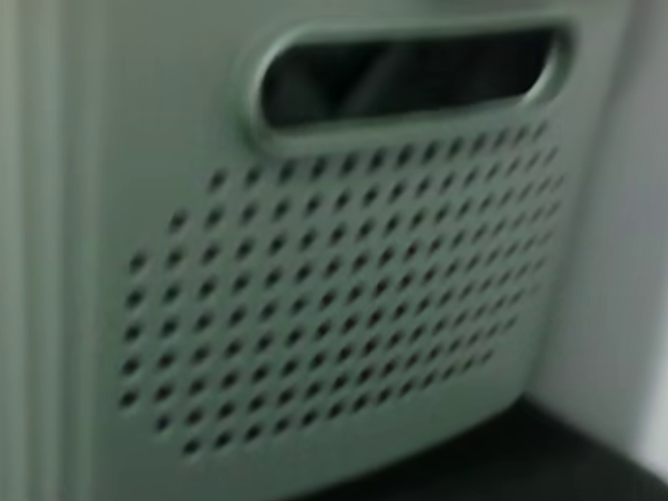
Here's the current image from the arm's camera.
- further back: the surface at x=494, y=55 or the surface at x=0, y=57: the surface at x=494, y=55
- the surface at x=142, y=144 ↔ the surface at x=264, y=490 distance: 12.8 cm
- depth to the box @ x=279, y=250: 30.9 cm
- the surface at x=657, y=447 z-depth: 39.7 cm
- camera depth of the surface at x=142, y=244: 29.0 cm
